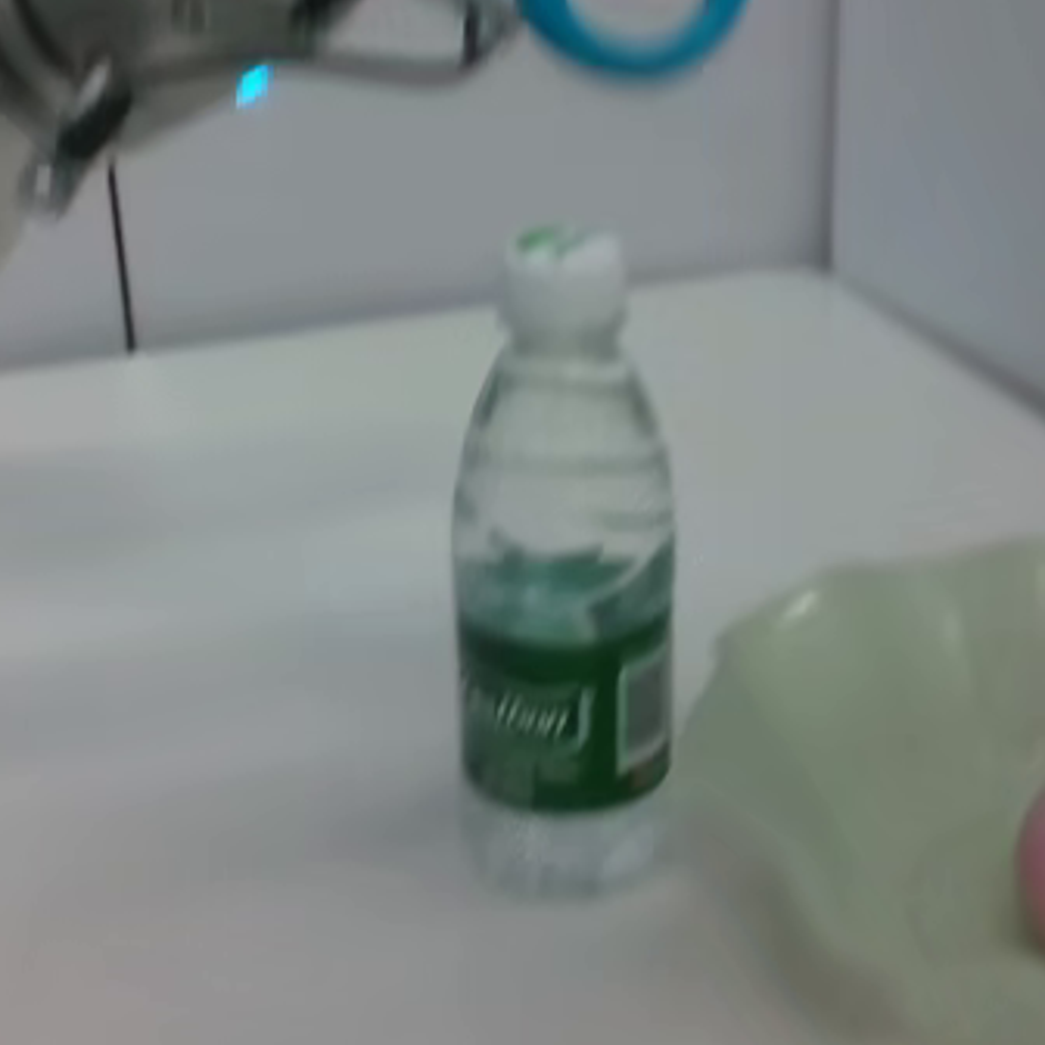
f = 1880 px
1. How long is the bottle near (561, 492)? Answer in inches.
Roughly 7.2 inches.
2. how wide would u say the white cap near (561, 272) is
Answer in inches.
Roughly 1.1 inches.
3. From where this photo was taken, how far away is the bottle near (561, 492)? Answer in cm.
Roughly 47.4 centimeters.
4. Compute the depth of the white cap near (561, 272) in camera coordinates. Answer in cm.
Roughly 45.6 centimeters.
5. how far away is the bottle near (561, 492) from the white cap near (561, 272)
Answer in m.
Roughly 0.057 meters.
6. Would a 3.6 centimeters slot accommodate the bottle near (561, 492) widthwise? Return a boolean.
False
